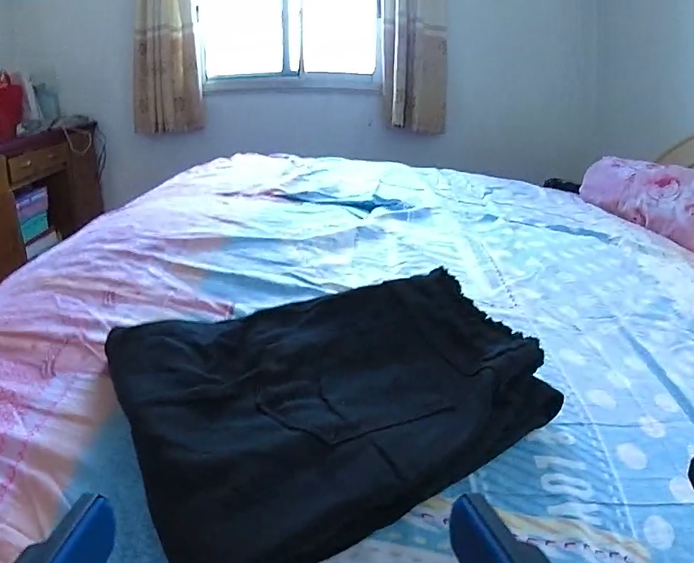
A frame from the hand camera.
<question>what is distance between the black pants at column 329, row 416 and pixel column 239, row 244
In m, please.</question>
<answer>about 0.366 metres</answer>
<question>The bed at column 616, row 352 or the black pants at column 329, row 416, farther from camera?</question>
<answer>the bed</answer>
<question>how far away is pixel column 392, row 406 from the camera in this shot
In m, please.</question>
<answer>about 0.264 metres</answer>
<question>Distance of pixel column 195, row 480 relative to the bed at column 616, row 352 in m?</question>
<answer>about 0.453 metres</answer>
<question>How far from the camera would you say pixel column 543, row 419 is in m?</question>
<answer>about 0.297 metres</answer>
<question>Estimate how far from the lens pixel column 234, row 3 is. In m, please.</question>
<answer>about 2.034 metres</answer>
<question>Guess how far pixel column 241, row 195 is from the lens. In m, please.</question>
<answer>about 0.828 metres</answer>
<question>How far from the camera would you say pixel column 459, row 363 is in m?</question>
<answer>about 0.314 metres</answer>
